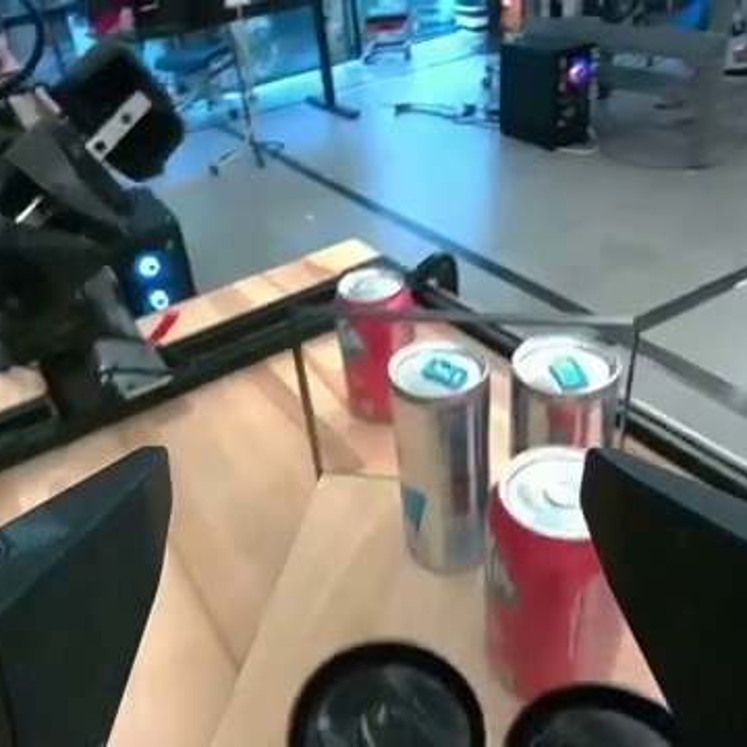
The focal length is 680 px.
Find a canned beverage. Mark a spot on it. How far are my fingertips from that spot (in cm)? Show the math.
Where the fingertips would meet: at (395, 483), depth: about 10.9 cm
Canned beverage: at (438, 370), depth: about 35.2 cm
Ahead = object depth - fingertip depth = 35.2 - 10.9 = 24.3 cm
Right of the fingertips: about 4.6 cm
Down from the fingertips: about -1.7 cm
Straight-line distance = sqrt(ahead^2 + right^2 + down^2) = sqrt(24.3^2 + 4.6^2 + (-1.7)^2) = 24.8 cm
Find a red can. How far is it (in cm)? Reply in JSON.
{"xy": [552, 613], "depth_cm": 28.6}
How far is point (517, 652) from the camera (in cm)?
31.6
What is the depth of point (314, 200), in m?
3.281
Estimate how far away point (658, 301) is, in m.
2.139
